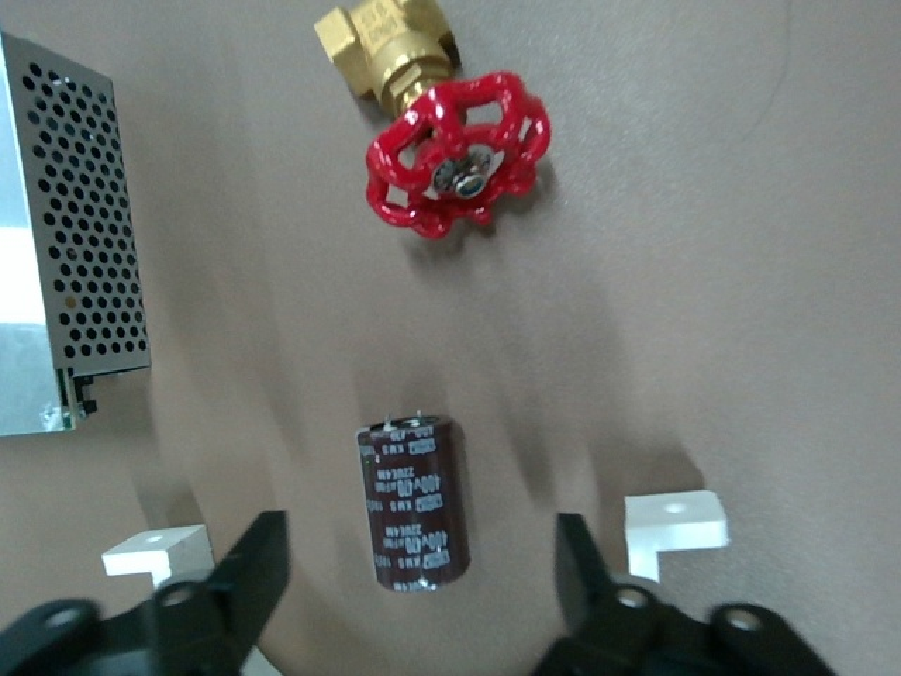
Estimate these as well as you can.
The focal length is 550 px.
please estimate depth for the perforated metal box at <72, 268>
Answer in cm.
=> Approx. 17.7 centimeters
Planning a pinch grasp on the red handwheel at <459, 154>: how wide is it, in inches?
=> Approx. 1.9 inches
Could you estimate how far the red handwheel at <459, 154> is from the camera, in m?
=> Approx. 0.127 meters
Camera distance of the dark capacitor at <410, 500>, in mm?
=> Approx. 154 millimeters
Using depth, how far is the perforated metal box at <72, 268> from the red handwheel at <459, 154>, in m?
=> Approx. 0.137 meters
